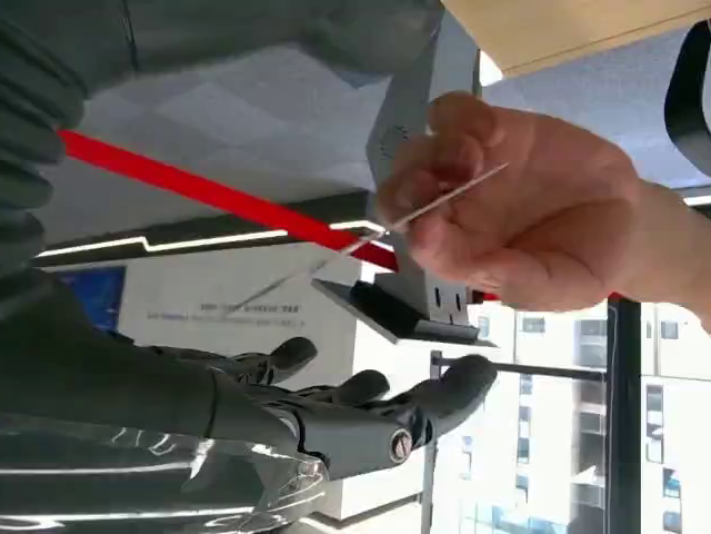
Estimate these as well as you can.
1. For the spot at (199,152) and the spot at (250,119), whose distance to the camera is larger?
The spot at (199,152).
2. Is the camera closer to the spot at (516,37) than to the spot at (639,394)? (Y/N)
Y.
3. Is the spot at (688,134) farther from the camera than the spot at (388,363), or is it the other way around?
The spot at (388,363).
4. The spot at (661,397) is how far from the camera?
9.7 feet.
